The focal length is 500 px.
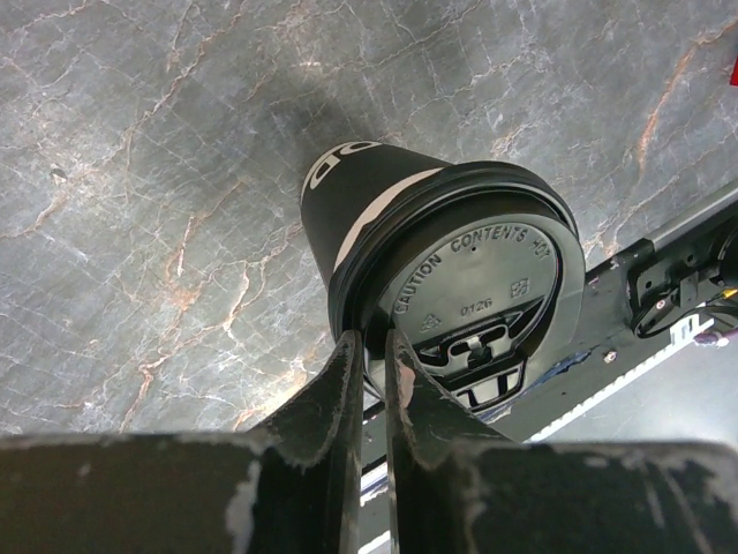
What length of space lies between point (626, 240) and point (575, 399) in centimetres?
13.9

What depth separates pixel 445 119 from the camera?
0.864 feet

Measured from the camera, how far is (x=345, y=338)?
0.435 ft

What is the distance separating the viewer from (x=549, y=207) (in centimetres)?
14.5

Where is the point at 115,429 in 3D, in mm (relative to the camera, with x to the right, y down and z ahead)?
(-140, 84, 277)

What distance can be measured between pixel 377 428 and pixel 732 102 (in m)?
0.328

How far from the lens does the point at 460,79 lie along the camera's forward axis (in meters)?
0.257

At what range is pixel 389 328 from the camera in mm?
145

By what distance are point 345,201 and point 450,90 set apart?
0.116 m

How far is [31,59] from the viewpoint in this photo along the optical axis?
0.637 feet

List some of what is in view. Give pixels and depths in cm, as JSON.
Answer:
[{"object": "round black lid", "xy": [477, 277], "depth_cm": 14.6}]

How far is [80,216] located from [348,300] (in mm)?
151

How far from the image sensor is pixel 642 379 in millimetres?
430

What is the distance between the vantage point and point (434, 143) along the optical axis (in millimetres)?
267

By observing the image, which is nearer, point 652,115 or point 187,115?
point 187,115

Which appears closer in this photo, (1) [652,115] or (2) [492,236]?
(2) [492,236]

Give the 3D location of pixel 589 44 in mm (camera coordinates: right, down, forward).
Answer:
(123, -130, 274)

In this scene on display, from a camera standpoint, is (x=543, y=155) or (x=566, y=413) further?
(x=566, y=413)
